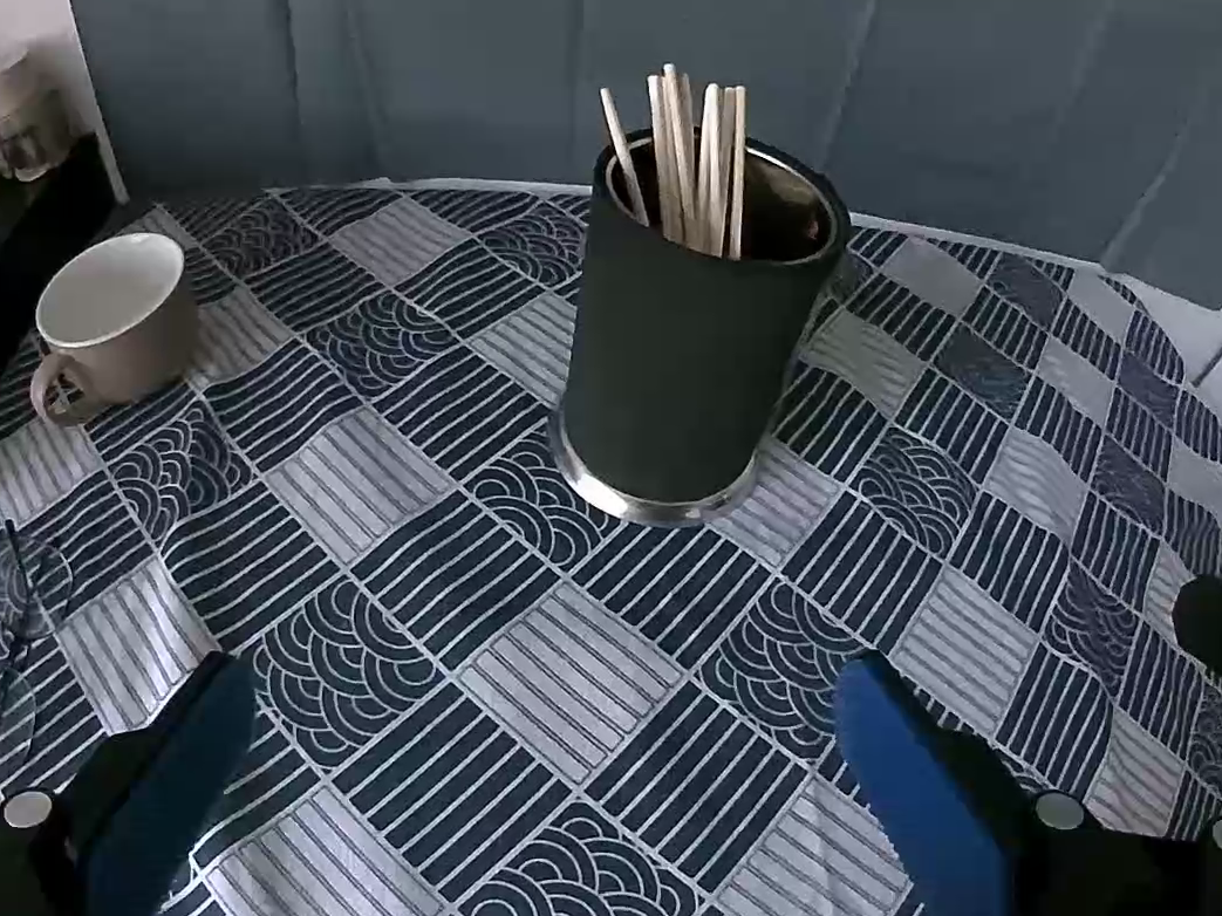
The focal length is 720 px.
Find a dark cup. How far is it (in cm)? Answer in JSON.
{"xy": [682, 340], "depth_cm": 27.5}
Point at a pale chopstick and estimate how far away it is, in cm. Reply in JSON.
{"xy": [630, 177], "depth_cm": 28.6}
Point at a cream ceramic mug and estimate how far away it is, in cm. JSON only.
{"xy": [135, 329], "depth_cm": 34.1}
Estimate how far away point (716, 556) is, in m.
0.355
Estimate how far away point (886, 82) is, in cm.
43.5
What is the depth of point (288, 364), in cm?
41.6
